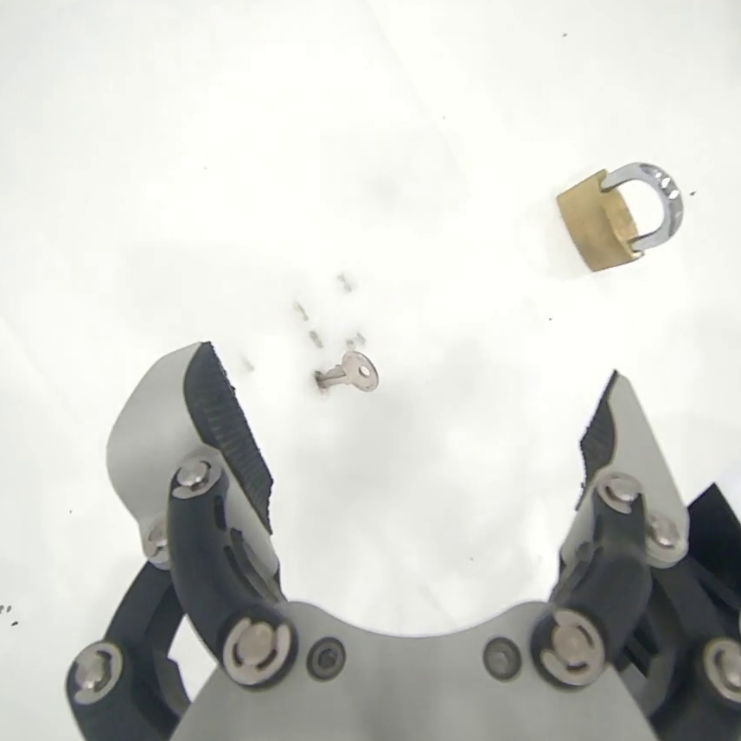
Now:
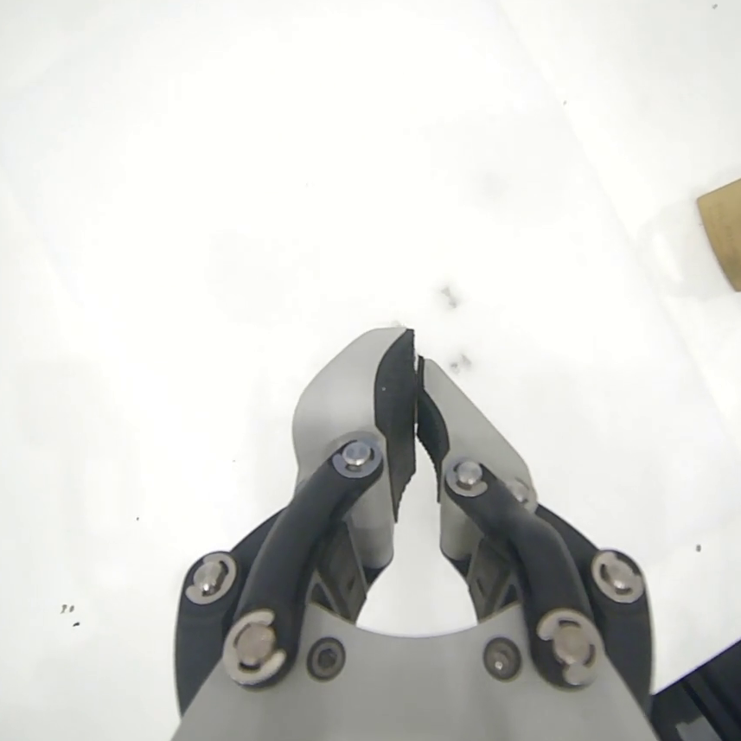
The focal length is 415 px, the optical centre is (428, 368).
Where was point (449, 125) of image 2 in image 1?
[343, 135]
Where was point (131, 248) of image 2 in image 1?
[46, 253]
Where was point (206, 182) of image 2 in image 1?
[117, 188]
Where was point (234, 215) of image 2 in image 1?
[147, 218]
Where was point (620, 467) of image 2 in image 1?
[511, 422]
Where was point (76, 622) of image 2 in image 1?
[14, 622]
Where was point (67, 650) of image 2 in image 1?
[8, 651]
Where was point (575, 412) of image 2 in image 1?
[470, 378]
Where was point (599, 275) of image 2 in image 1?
[481, 261]
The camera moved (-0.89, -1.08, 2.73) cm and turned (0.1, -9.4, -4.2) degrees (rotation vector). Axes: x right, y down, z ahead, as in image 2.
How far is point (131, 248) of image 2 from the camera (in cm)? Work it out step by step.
Same point in image 1: (46, 253)
Lens distortion: too large to triangulate
Estimated depth: about 16.1 cm
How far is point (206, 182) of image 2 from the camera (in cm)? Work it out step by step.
Same point in image 1: (117, 188)
Lens distortion: too large to triangulate
Estimated depth: about 16.1 cm
